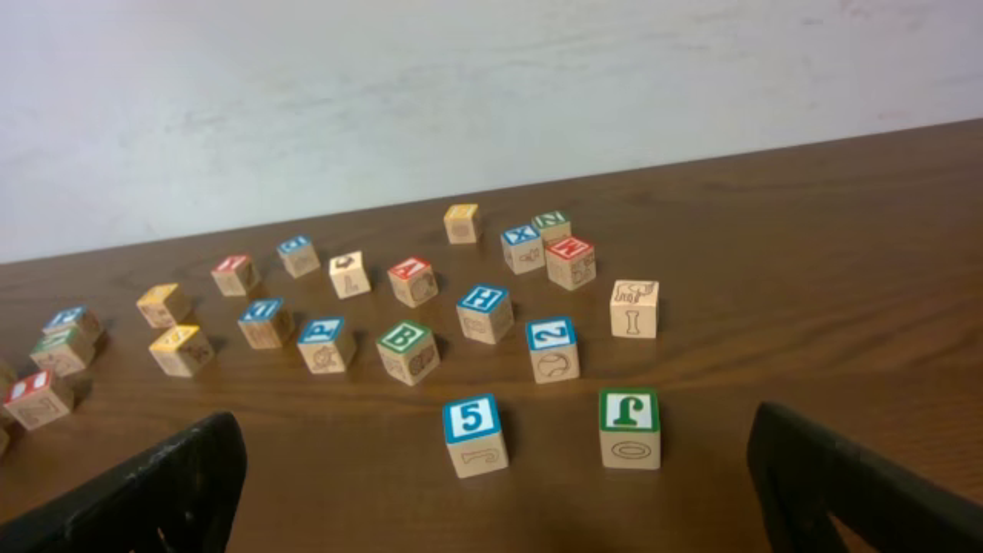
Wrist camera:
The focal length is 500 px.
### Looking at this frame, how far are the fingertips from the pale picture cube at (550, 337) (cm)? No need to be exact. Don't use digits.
twenty-three centimetres

